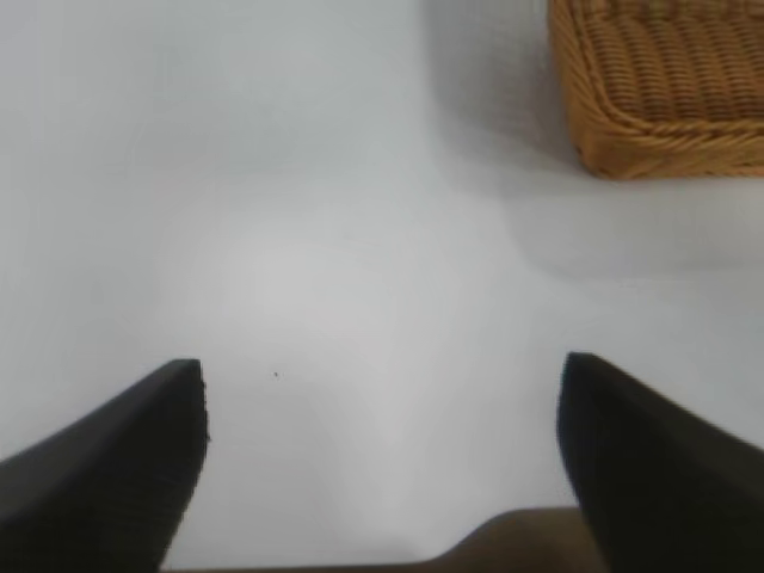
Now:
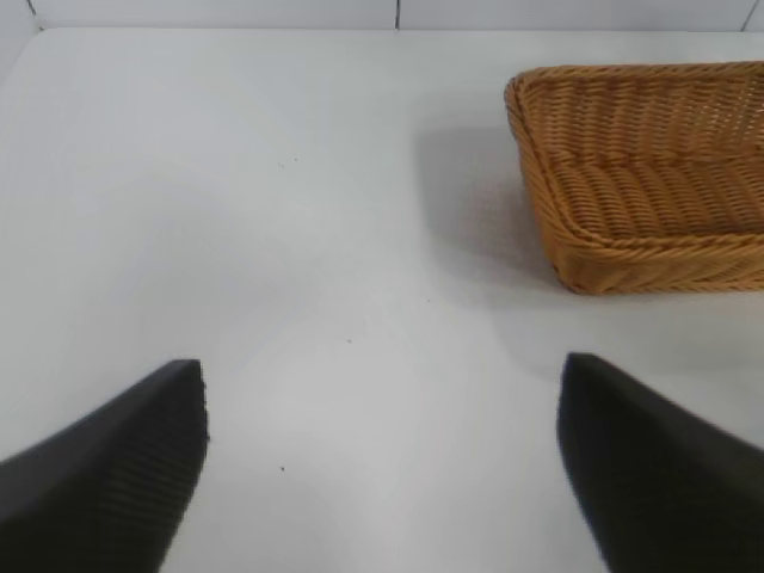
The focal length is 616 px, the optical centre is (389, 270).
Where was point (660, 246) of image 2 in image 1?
[709, 133]
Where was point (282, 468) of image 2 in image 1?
[275, 373]
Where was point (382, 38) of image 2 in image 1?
out of view
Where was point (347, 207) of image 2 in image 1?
[342, 68]
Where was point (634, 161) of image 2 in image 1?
[679, 13]
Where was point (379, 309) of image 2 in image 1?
[378, 194]
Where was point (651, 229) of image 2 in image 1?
[691, 101]
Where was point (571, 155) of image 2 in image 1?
[606, 5]
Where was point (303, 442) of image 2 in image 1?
[298, 343]
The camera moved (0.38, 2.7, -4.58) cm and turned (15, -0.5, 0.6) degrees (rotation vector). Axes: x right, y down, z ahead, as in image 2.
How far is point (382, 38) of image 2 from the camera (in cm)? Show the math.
Same point in image 1: out of view, so can't triangulate
Depth by eye ≈ 66.2 cm
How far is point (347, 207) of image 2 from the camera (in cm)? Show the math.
Same point in image 1: (342, 68)
Lens distortion: small
With the camera's turn undone = (342, 68) rotated by (-15, 0.5, -0.6) degrees = (348, 237)
Shift in y = 237 − 207 = 30 px
Pixels from centre = 237 − 270 = -33 px
Depth = (focal length × move down − pixels from centre × move ahead) ÷ shift = (616 × 2.7 − (-33) × (-4.58)) ÷ 30 = (1663.2 − 151.14) ÷ 30 = 1512.06 ÷ 30 = 50.4 cm
